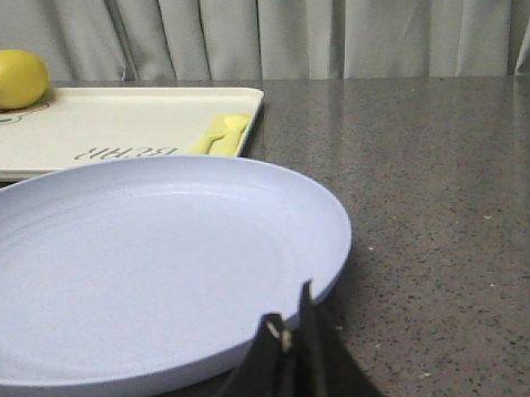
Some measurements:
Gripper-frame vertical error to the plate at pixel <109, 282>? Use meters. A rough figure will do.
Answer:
down by 0.07
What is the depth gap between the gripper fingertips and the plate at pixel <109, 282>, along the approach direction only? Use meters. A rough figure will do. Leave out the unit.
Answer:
0.16
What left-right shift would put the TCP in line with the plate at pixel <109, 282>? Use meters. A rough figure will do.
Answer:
left by 0.10
